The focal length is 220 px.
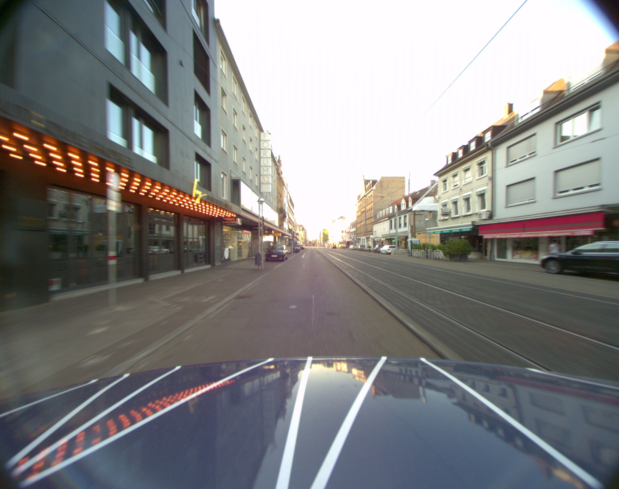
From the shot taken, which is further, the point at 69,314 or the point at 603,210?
the point at 603,210

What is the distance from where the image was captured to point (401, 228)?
4009cm

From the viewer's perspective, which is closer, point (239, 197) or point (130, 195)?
point (130, 195)

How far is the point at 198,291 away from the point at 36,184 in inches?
186

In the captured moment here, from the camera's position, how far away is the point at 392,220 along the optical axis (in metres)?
44.7

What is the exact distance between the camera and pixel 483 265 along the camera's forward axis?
53.8 ft

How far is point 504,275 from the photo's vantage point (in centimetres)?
1152

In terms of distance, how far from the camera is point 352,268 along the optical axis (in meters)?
13.7

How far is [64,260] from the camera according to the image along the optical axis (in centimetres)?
600

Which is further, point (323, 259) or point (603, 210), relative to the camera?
point (323, 259)

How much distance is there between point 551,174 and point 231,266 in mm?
23139

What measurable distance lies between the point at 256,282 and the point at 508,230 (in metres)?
18.9

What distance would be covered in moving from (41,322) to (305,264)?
14346mm

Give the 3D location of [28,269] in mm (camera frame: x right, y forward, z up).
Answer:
(-6499, 5079, -570)

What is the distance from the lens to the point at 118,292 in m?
7.35

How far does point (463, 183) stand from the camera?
23602mm

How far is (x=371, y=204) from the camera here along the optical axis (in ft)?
199

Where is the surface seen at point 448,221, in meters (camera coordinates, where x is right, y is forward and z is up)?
(16.70, 26.32, 2.74)

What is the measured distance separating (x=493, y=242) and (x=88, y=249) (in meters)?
26.6

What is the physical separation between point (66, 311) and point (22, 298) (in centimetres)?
78

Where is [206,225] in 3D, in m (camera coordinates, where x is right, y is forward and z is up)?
(-6.59, 14.00, 1.19)

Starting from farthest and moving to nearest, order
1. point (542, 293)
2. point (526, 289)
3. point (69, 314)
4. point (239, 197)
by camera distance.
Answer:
point (239, 197) > point (526, 289) > point (542, 293) > point (69, 314)

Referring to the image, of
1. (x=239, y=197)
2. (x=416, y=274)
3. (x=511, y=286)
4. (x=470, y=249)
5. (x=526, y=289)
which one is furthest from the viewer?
(x=470, y=249)
